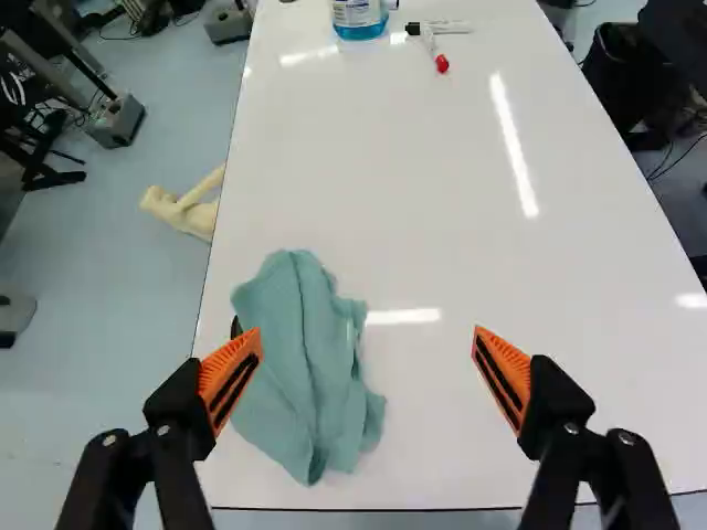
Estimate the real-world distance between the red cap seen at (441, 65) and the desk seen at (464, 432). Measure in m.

0.544 meters

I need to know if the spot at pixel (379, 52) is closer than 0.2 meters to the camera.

nope

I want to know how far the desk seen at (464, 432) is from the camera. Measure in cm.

25.7 centimeters

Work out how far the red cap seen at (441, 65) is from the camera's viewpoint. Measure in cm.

44.5 centimeters

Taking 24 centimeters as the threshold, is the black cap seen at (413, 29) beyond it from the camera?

yep

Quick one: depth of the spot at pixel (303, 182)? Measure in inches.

15.8 inches

